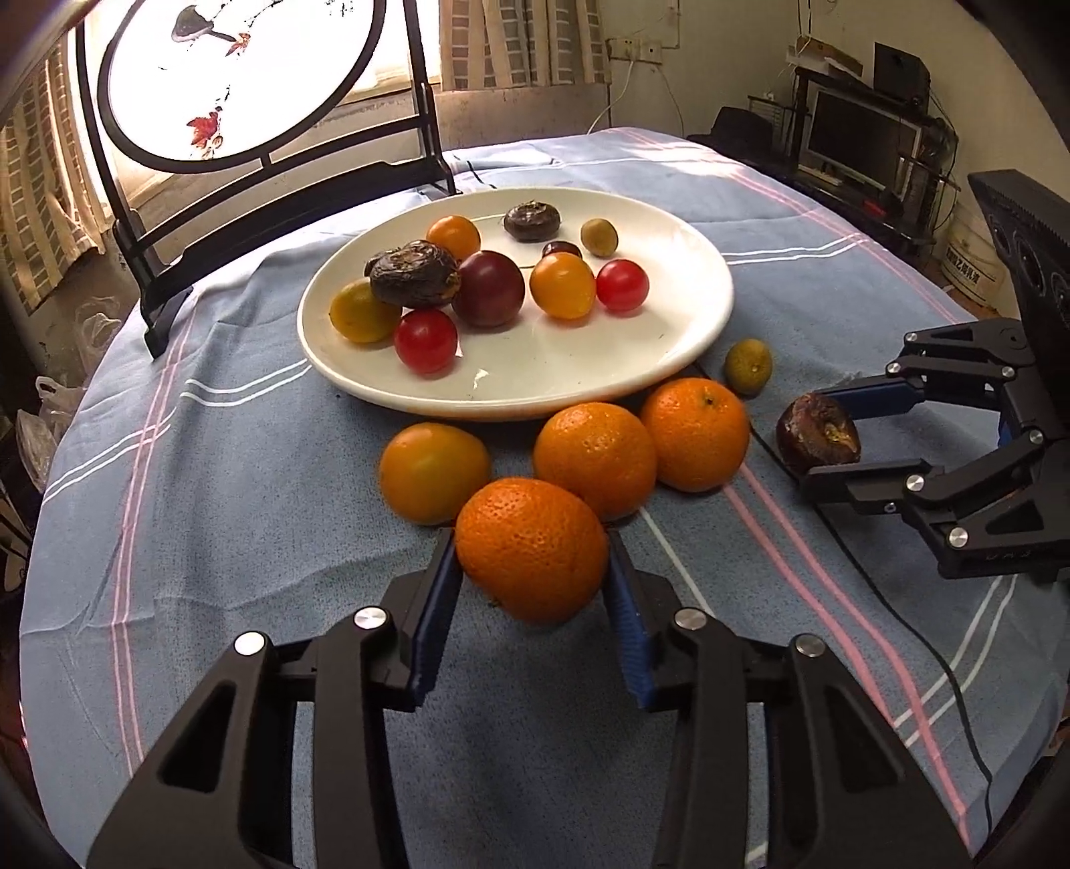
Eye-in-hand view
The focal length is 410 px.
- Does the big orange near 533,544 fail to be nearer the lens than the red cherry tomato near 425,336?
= no
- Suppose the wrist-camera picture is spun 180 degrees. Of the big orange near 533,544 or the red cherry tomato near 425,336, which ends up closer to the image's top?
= the big orange
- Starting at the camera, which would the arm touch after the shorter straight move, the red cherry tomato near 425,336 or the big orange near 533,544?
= the big orange
